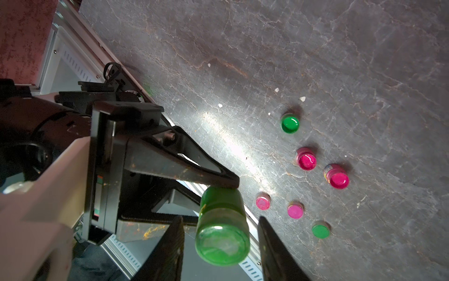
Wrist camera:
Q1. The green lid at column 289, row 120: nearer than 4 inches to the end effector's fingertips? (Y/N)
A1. N.

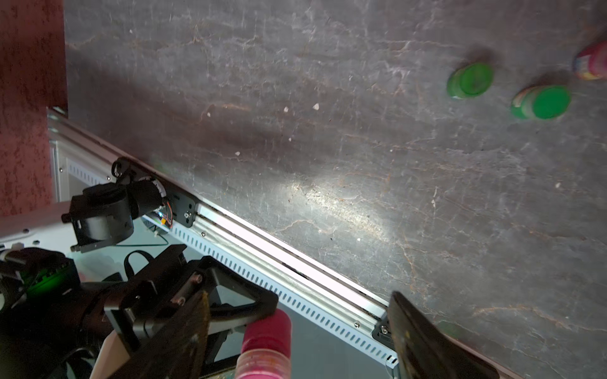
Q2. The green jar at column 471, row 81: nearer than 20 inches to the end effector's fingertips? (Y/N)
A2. Y.

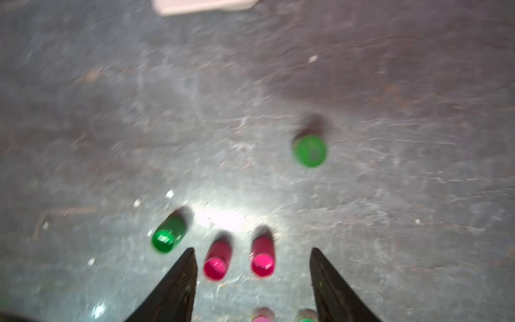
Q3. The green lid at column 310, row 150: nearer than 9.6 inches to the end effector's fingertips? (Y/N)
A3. Y.

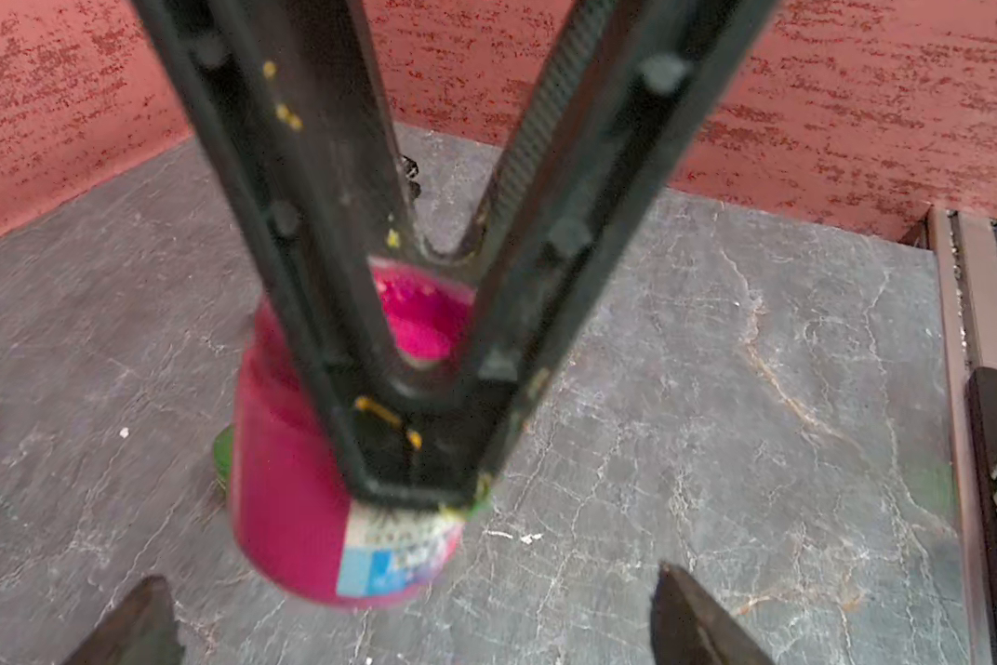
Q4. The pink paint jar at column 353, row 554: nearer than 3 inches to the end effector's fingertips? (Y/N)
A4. Y.

